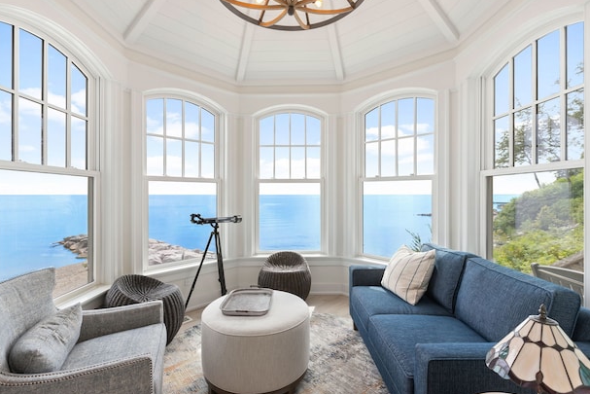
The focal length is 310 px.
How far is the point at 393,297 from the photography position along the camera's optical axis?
2564 mm

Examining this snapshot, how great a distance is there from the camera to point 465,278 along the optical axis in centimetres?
224

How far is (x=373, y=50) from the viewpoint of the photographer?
3.58 m

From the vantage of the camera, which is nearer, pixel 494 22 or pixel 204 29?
pixel 494 22

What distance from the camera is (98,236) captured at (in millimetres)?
2840

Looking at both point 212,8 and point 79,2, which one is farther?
point 212,8

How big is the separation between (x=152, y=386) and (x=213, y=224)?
7.54 ft

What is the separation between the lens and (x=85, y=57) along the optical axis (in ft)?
8.56

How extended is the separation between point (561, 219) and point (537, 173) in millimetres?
383

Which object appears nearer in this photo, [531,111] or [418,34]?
[531,111]

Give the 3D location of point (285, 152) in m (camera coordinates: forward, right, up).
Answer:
(4.12, -0.13, 0.60)

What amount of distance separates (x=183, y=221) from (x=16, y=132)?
180 cm

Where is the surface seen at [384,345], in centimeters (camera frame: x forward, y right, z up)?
(190, 55, -91)

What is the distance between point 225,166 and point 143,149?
101 cm

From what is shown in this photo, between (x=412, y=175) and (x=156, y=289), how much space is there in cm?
294

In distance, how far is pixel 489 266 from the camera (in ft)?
6.88

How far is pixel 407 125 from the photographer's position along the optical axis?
3.59 m

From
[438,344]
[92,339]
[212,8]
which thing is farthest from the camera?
[212,8]

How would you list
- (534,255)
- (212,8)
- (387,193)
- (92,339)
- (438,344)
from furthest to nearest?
(387,193) → (212,8) → (534,255) → (92,339) → (438,344)

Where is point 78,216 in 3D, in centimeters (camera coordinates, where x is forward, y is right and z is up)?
(265, -191, -17)

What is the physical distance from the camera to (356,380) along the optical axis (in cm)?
217

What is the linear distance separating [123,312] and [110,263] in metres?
1.11

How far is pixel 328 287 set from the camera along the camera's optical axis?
13.3ft
